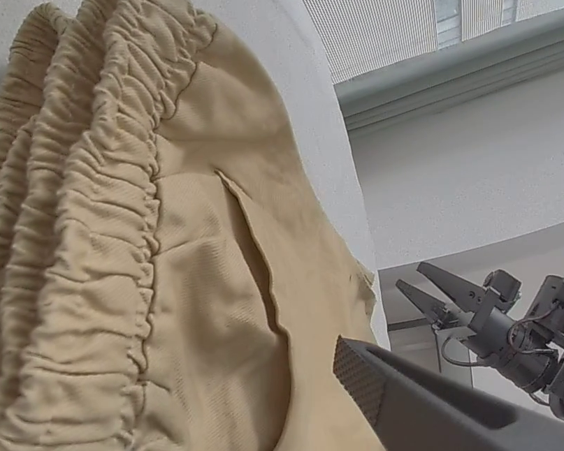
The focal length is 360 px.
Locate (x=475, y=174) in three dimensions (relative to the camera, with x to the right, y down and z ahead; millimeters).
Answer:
(1033, -232, 1902)

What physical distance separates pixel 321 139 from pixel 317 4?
3.625 ft

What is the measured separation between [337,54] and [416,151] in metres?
0.71

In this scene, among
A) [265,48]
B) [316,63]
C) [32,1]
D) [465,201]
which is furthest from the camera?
[465,201]

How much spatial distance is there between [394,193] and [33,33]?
2075 millimetres

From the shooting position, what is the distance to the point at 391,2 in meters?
1.41

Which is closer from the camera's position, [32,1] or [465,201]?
[32,1]

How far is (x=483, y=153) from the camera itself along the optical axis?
6.228ft

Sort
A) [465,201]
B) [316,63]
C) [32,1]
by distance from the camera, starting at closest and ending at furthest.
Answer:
[32,1] < [316,63] < [465,201]

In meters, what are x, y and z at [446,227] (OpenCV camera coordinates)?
(0.861, 0.029, 1.931)

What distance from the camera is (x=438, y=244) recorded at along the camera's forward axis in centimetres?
193.7

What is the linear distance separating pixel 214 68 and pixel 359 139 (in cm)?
211.8

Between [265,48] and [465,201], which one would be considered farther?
[465,201]

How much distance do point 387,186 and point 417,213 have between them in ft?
0.71

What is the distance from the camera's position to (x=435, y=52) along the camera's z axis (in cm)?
168.2

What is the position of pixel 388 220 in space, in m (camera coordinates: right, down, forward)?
(0.580, -0.017, 2.029)

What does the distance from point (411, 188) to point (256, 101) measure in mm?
2012

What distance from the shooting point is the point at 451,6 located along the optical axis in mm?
1471

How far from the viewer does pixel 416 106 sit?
191.5 cm

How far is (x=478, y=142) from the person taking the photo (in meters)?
1.91

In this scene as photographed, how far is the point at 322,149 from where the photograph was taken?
551 millimetres

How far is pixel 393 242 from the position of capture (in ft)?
6.60

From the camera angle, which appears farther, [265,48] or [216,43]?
[265,48]
